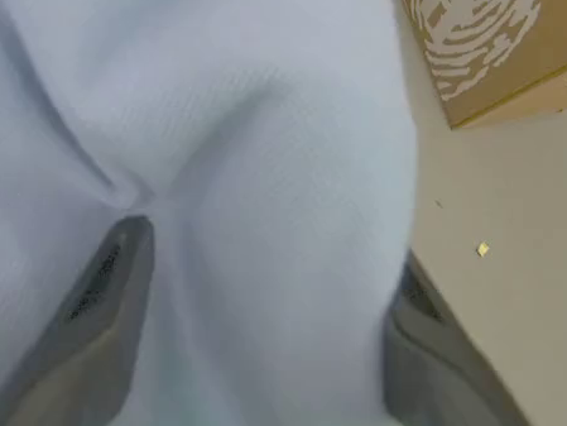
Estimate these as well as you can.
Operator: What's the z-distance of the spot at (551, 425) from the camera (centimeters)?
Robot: It's roughly 63.1 centimeters from the lens.
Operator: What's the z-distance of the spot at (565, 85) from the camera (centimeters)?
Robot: It's roughly 60.7 centimeters from the lens.
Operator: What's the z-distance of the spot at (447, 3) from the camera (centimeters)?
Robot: It's roughly 64.4 centimeters from the lens.
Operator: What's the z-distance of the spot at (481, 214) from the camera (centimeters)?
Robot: It's roughly 66.1 centimeters from the lens.
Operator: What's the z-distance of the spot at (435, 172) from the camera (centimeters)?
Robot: It's roughly 64.7 centimeters from the lens.
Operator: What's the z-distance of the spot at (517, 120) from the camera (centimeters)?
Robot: It's roughly 72.0 centimeters from the lens.
